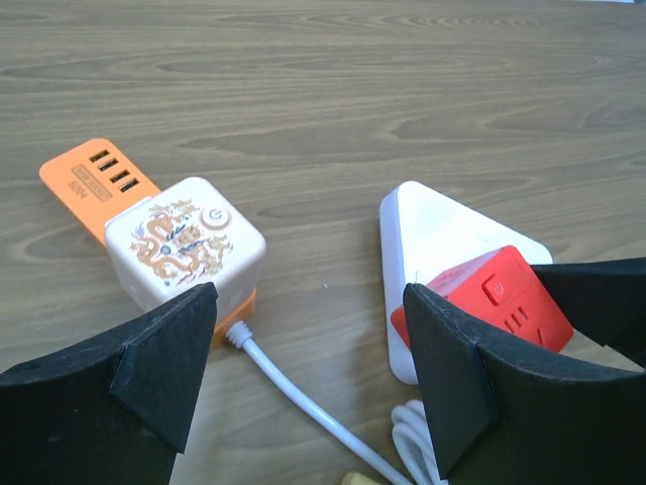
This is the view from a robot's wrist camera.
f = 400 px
**Which side should I shove the white triangular plastic socket block at <431, 232> from, left or right, so it slides out of the frame across the more distant side edge?**
Right

**If a left-to-right scan line sweeps across the photo, does it pass the gripper before or after the glossy red square socket block at <495, 287>?**
Before

**Moving sideways, through which edge could the glossy red square socket block at <495, 287> leave the frame after the shorter trip: left or right?**
Right

